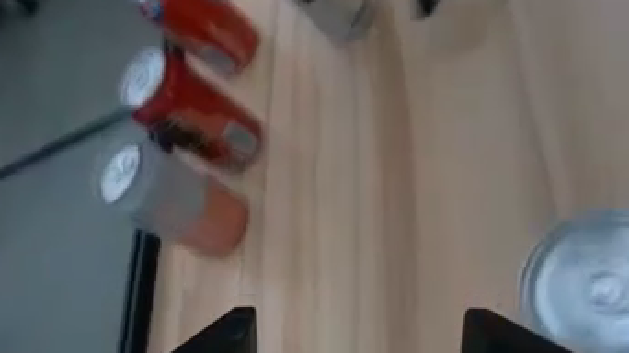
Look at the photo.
depth reading for pixel (x=414, y=232): 42.7 centimetres
depth reading for pixel (x=190, y=146): 51.8 centimetres
depth reading for pixel (x=561, y=0): 38.5 centimetres
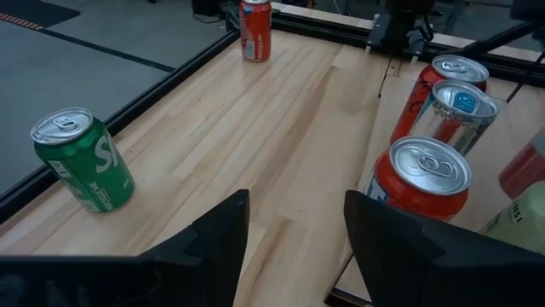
depth reading for pixel (x=250, y=96): 52.5 centimetres
depth reading for pixel (x=455, y=58): 29.7 centimetres
depth reading for pixel (x=389, y=188): 19.2 centimetres
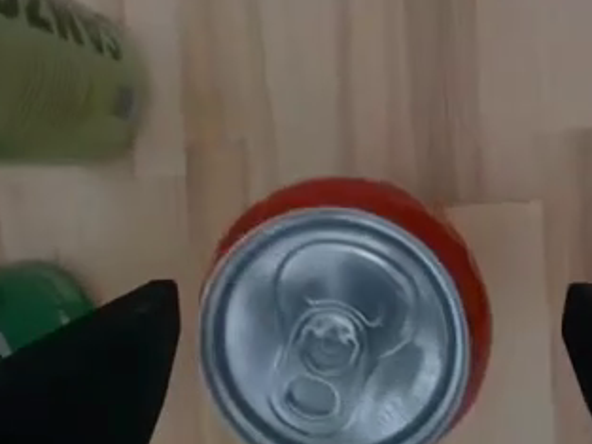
depth reading for pixel (x=133, y=206): 25.5 centimetres
depth reading for pixel (x=118, y=129): 23.5 centimetres
depth reading for pixel (x=435, y=167): 22.8 centimetres
